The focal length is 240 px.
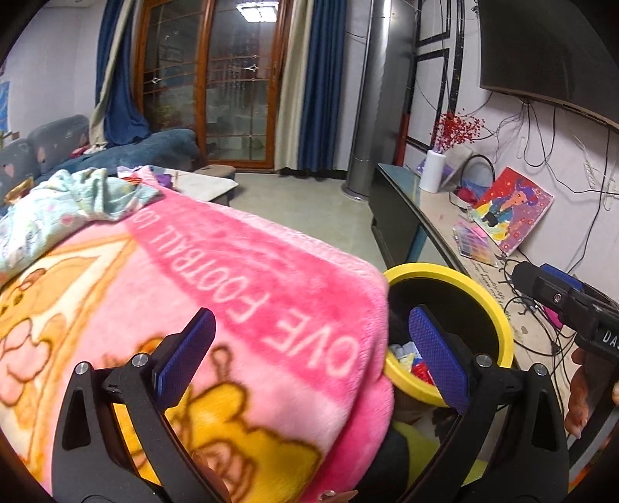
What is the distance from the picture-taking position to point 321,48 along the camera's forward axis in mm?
1448

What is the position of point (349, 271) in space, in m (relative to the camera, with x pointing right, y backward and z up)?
(0.052, -0.308, -0.032)

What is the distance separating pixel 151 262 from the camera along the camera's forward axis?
0.930 feet

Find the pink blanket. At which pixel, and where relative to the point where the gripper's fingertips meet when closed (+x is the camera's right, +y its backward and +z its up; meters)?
(193, 290), offset (-0.137, -0.124, -0.018)

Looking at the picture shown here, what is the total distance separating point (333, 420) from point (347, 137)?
7.380 ft

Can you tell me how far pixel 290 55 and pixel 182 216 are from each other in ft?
6.162

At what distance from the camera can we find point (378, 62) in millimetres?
1337

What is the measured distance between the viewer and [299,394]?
0.172 metres

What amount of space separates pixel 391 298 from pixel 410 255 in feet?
1.833

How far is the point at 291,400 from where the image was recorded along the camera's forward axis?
167 mm

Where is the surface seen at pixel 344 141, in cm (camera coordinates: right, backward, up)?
(32.6, -206.9, 98.8)

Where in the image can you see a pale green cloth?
(65, 205)

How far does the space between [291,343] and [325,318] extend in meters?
0.048

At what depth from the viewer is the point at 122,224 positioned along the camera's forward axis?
0.352 m

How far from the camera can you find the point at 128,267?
26.7 centimetres

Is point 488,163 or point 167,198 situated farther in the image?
point 488,163

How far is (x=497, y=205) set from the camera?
2.374 feet

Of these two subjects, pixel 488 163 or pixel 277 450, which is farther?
pixel 488 163

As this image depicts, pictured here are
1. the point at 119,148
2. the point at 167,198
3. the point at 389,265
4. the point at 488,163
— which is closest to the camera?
the point at 167,198
